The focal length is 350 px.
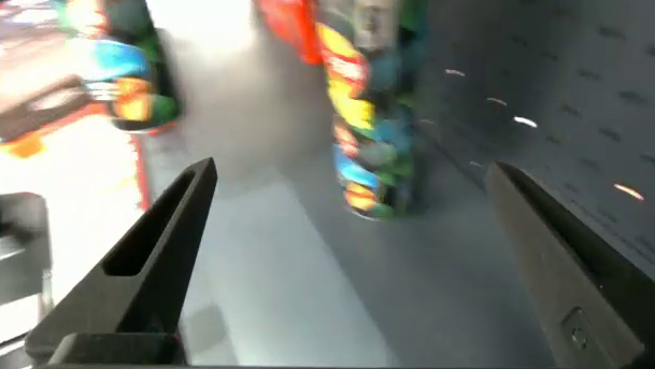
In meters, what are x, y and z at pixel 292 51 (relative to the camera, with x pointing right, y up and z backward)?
(-0.056, 0.211, -0.552)

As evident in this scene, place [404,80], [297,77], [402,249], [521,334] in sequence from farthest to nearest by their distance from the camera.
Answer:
[297,77], [402,249], [521,334], [404,80]

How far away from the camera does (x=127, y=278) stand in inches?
2.94

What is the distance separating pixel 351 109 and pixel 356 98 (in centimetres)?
1.1

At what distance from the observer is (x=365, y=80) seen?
0.207 m

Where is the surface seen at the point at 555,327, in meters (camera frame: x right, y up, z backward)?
(0.056, -0.035, -0.086)

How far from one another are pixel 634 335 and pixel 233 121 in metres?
0.442

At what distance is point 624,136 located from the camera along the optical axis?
0.671ft

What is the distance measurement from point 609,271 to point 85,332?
0.107m

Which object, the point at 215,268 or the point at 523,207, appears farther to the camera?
the point at 215,268

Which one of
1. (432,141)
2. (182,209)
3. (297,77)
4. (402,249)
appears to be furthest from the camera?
(297,77)

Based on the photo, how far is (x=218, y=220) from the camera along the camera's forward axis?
1.174 feet

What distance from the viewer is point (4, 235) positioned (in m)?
0.493

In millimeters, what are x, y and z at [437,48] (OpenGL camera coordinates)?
(100, 123, -316)

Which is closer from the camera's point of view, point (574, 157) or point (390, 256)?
point (574, 157)

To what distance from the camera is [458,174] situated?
0.357m

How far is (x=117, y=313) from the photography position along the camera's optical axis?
6.7 cm

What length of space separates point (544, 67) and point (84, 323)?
271 mm

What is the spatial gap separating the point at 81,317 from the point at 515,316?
0.285 metres

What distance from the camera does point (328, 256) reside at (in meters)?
0.320

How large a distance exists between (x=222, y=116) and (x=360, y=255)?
27.0 cm

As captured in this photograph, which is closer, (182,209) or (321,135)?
(182,209)

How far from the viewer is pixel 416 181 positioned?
359 millimetres
